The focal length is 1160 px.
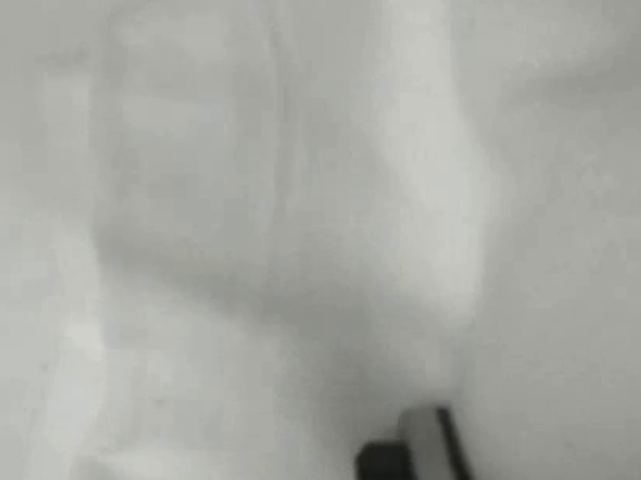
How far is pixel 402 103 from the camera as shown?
16.0cm

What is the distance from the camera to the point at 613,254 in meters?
0.139

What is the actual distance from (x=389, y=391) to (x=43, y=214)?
65 mm

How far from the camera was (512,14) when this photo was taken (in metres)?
0.152

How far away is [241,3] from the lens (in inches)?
6.72

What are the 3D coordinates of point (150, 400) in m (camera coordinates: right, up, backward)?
(-0.026, -0.025, -0.175)

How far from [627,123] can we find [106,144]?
0.254 ft

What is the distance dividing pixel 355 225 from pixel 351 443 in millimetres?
31

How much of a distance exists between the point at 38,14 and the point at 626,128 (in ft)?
0.313

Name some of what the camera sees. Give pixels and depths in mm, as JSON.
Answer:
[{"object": "white towel", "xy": [640, 175], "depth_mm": 141}]

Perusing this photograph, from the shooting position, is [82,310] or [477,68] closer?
[477,68]

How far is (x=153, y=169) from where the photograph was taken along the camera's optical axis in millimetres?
174

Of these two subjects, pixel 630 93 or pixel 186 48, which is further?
pixel 186 48

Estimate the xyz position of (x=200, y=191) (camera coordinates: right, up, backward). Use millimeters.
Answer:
(-18, 7, -172)

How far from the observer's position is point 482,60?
0.504ft

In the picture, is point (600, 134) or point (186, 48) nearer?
point (600, 134)

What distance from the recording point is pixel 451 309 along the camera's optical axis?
157 mm

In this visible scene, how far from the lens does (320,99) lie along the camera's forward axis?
166 mm
